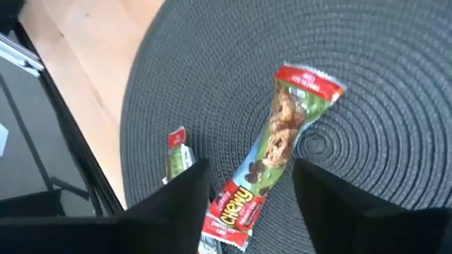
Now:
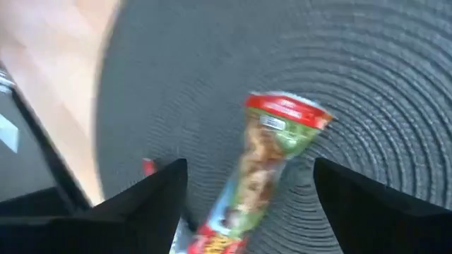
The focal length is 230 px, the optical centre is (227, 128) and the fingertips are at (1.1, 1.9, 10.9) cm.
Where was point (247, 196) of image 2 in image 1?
[270, 152]
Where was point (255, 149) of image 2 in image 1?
[281, 109]
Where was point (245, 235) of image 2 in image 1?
[264, 192]
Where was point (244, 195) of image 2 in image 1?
[270, 150]
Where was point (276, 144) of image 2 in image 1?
[299, 108]
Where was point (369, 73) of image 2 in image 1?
[374, 60]
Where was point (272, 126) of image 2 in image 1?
[296, 94]
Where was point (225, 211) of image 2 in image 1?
[250, 166]
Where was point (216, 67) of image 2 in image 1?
[241, 47]
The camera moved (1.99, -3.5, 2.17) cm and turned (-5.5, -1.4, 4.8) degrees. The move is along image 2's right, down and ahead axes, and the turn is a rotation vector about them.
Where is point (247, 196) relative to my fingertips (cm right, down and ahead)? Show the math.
Same point in image 1: (270, 152)
Lens distortion: small
With the camera's turn undone = (270, 152) rotated by (5.5, 1.4, -4.8) degrees = (277, 126)
Shift in y = 126 - 196 = -70 px
Pixels from centre = 126 - 128 = -2 px
Depth = (focal length × move down - pixels from centre × move ahead) / shift = (230 × (-3.5) - (-2) × 2.17) / (-70) = (-805 - (-4.34)) / (-70) = -800.66 / (-70) = 11.4 cm
Right of the camera = (x - centre x) × depth / focal length = (247 - 227) × 11.4 / 230 = 1.0 cm
Down from the camera = (y - centre y) × depth / focal length = (196 - 128) × 11.4 / 230 = 3.4 cm
Offset = (right, down, depth) - fingertips = (1.0, 3.4, 11.4) - (1.1, 1.9, 10.9) = (-0.1, 1.5, 0.5) cm
Between the fingers? maybe
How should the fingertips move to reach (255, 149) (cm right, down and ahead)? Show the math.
Same point in image 1: (281, 109)
Lens distortion: small
With the camera's turn undone = (281, 109) rotated by (5.5, 1.4, -4.8) degrees = (285, 82)
Shift in y = 82 - 149 = -67 px
Pixels from centre = 82 - 128 = -46 px
Depth = (focal length × move down - pixels from centre × move ahead) / shift = (230 × (-3.5) - (-46) × 2.17) / (-67) = (-805 - (-99.82)) / (-67) = -705.18 / (-67) = 10.5 cm
Right of the camera = (x - centre x) × depth / focal length = (255 - 227) × 10.5 / 230 = 1.3 cm
Down from the camera = (y - centre y) × depth / focal length = (149 - 128) × 10.5 / 230 = 1.0 cm
Offset = (right, down, depth) - fingertips = (1.3, 1.0, 10.5) - (1.1, 1.9, 10.9) = (0.2, -0.9, -0.4) cm
Between the fingers? yes
